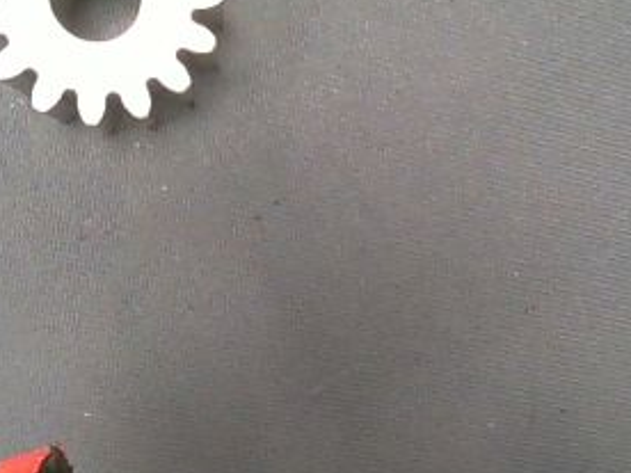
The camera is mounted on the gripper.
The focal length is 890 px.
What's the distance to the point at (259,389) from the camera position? 18 centimetres
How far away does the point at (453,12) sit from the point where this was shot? 18 centimetres
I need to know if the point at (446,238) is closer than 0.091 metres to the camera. no
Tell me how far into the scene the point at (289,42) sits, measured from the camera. 18 centimetres
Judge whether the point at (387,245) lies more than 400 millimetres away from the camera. no
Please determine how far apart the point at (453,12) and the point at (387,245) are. 5 centimetres
